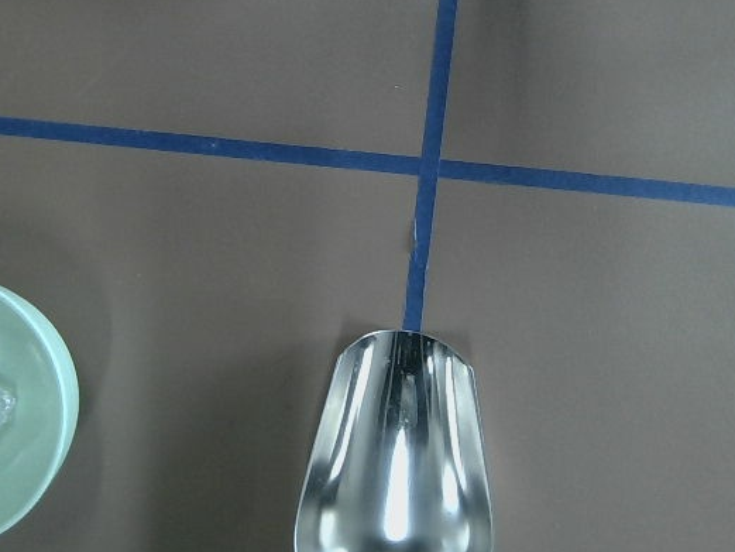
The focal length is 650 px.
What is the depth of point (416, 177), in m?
0.351
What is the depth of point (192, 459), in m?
0.359
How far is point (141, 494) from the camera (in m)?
0.361
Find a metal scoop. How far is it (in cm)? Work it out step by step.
Position in the image: (395, 503)
Opposite edges: (309, 465), (484, 465)
Size in pixels = 484 - 309 = 175 px
Real size ≈ 9.0 cm
Depth = focal length * real size / size in pixels = 650 * 9.0 / 175 = 33.4 cm
